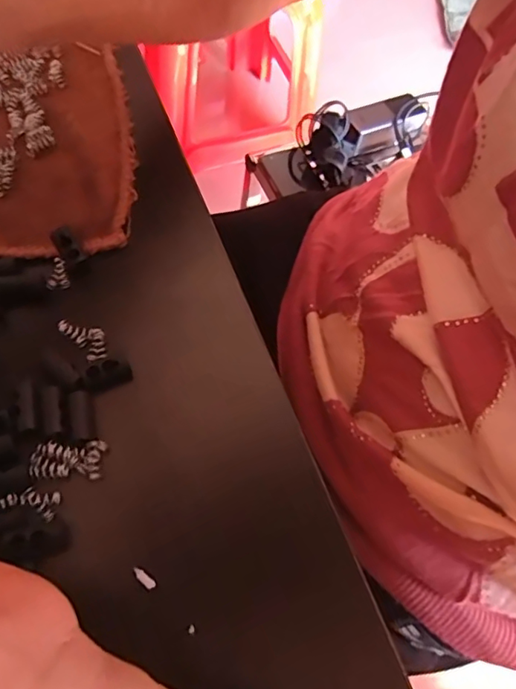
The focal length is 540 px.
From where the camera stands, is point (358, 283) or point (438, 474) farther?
point (358, 283)

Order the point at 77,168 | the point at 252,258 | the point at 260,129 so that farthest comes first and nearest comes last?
the point at 260,129 → the point at 252,258 → the point at 77,168

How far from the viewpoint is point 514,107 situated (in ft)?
0.702

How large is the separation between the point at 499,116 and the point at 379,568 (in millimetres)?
242

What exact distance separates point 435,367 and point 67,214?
0.194 m

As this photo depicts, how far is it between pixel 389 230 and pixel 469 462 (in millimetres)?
146

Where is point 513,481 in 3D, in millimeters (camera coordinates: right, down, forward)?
(108, 57, 241)

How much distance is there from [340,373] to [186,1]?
21.4 cm

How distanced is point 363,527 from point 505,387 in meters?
0.121

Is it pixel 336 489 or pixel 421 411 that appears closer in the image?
pixel 421 411

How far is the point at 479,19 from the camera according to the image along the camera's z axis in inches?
9.82

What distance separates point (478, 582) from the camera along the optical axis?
303mm

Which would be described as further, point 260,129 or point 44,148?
point 260,129

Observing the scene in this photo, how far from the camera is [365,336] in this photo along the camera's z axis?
31.6cm

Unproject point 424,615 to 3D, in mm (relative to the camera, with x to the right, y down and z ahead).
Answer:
(93, 152, 320)

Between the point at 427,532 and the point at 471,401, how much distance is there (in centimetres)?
8.6

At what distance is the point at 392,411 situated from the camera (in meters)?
0.305

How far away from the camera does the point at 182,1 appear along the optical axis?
0.207 m

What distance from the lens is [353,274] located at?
337mm

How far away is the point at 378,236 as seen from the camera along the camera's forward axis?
0.342 m

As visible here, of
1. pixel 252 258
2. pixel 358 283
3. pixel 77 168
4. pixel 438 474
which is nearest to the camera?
pixel 77 168

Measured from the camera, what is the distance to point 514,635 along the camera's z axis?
1.055 ft

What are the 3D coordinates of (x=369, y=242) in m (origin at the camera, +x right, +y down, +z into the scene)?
(0.069, -0.066, 0.343)
